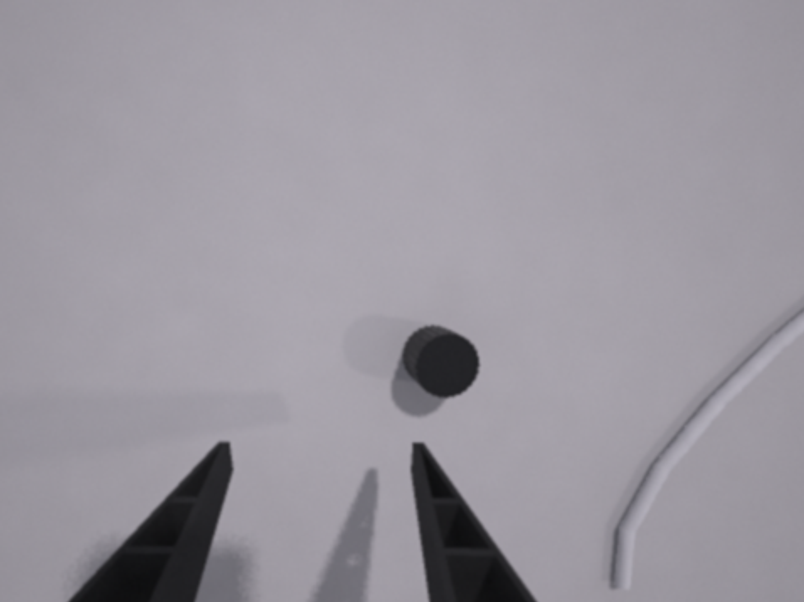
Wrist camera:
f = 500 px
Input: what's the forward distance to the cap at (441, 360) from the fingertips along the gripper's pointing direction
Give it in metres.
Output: It's 0.024 metres.
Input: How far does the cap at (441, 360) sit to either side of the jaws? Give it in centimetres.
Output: 4.1 centimetres to the right or so.
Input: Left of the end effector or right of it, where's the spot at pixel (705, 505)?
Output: Right!
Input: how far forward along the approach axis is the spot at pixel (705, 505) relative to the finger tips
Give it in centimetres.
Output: 4.3 centimetres.
